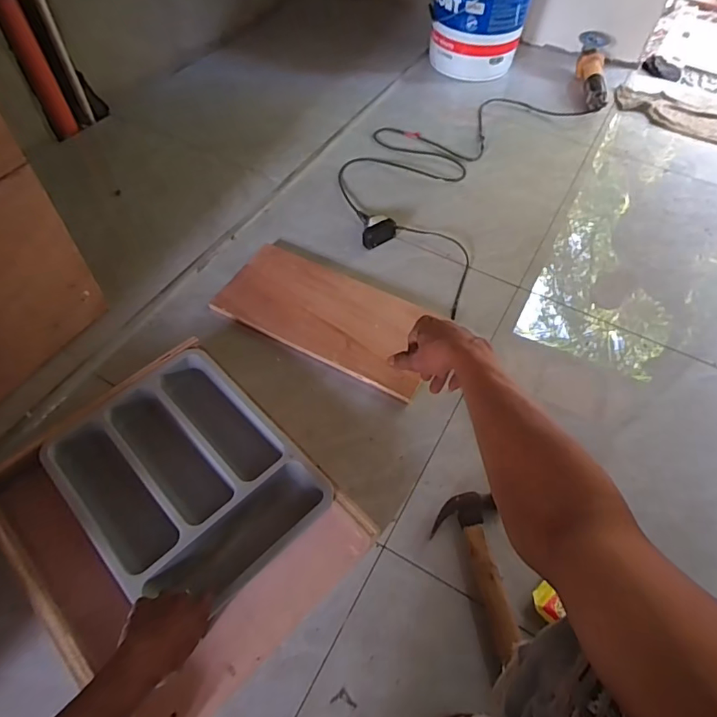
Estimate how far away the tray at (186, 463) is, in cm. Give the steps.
Edge pixels: (104, 405), (258, 572)
Actual size ≈ 33.8 cm
Size in the image = √((258 - 104)² + (572 - 405)²) = 227 px
Focal length ≈ 480 px
Distance = focal length · actual size / size in the image = 480 · 33.8 / 227 = 71.5 cm
